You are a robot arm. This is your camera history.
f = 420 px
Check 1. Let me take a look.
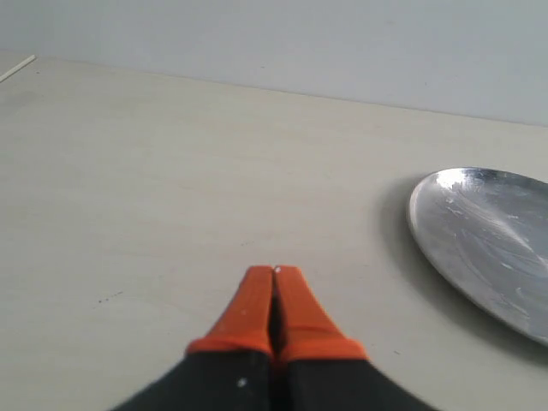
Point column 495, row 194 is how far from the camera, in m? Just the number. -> 0.487
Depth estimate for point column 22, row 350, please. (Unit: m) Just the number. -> 0.268
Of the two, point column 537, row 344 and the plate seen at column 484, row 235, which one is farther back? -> plate seen at column 484, row 235
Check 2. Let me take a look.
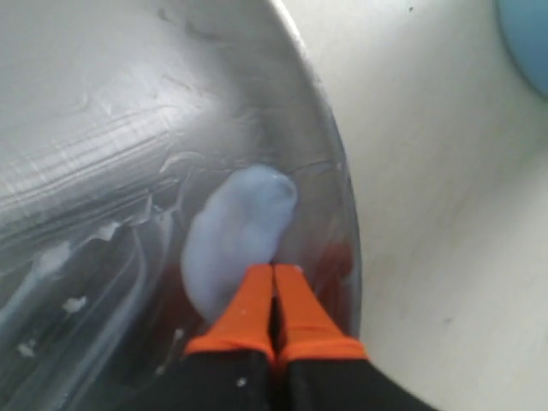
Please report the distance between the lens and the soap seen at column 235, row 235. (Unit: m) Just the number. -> 0.124
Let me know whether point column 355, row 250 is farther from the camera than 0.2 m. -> Nope
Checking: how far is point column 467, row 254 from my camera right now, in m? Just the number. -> 0.158
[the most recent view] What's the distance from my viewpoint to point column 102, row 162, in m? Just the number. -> 0.113
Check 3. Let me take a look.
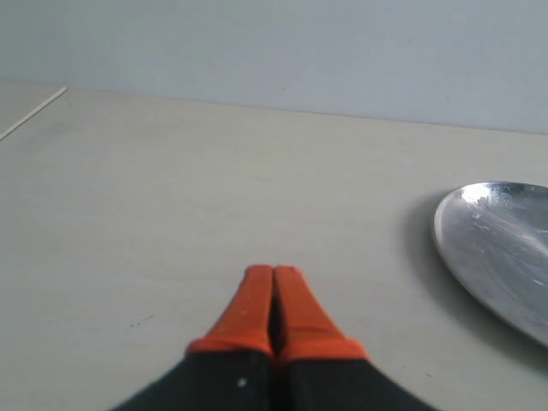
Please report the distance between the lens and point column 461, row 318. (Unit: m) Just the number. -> 0.342
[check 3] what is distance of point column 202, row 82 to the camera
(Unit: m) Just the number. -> 0.649
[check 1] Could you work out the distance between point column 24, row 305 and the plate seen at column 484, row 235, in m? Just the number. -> 0.405
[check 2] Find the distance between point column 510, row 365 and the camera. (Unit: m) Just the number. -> 0.165
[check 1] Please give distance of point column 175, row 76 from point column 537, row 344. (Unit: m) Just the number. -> 0.557
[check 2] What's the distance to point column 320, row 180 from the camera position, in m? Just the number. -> 0.127
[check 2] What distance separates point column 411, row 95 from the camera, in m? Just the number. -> 0.150
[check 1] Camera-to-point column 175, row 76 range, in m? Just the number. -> 0.648
